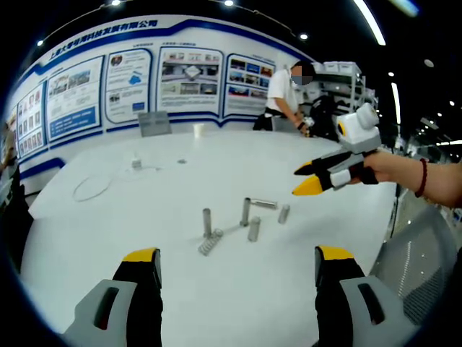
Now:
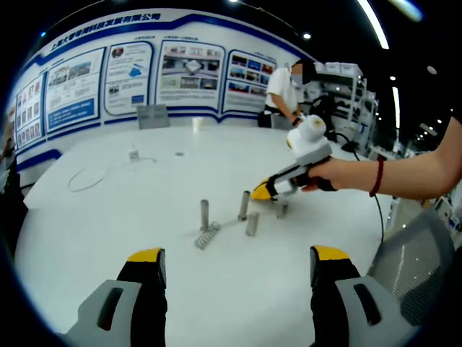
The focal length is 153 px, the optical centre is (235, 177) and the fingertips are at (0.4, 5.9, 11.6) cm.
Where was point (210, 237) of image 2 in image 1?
[213, 244]
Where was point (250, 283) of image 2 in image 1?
[252, 287]
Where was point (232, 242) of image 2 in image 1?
[234, 248]
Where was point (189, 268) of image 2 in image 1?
[193, 273]
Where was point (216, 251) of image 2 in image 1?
[219, 256]
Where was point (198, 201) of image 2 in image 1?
[200, 209]
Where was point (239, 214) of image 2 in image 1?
[241, 220]
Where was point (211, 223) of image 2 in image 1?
[213, 229]
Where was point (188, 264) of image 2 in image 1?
[191, 270]
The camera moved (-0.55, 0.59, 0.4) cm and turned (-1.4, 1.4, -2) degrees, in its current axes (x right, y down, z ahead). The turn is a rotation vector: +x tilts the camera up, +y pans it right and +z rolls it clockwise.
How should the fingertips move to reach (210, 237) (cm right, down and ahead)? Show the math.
Same point in image 1: (213, 244)
Lens distortion: small
Corrected for the turn = (213, 244) rotated by (1.4, -1.4, 2) degrees = (207, 239)
Parallax in x = 207 - 210 = -3 px, too small to triangulate
Depth ≈ 22.4 cm
Right of the camera ≈ -3.9 cm
Down from the camera ≈ 9.5 cm
From the fingertips = (right, down, depth) - fingertips = (-3.9, 9.5, 22.4) - (0.4, 5.9, 11.6) = (-4.3, 3.6, 10.8) cm
Would the fingertips close on that exact spot? no
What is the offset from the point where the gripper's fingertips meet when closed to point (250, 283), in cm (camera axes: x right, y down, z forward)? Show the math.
Same point in image 1: (252, 287)
Lens distortion: too large to triangulate
Depth ≈ 16.2 cm
Right of the camera ≈ 1.9 cm
Down from the camera ≈ 13.7 cm
From the fingertips = (right, down, depth) - fingertips = (1.9, 13.7, 16.2) - (0.4, 5.9, 11.6) = (1.5, 7.8, 4.6) cm
Would the fingertips close on that exact spot? no
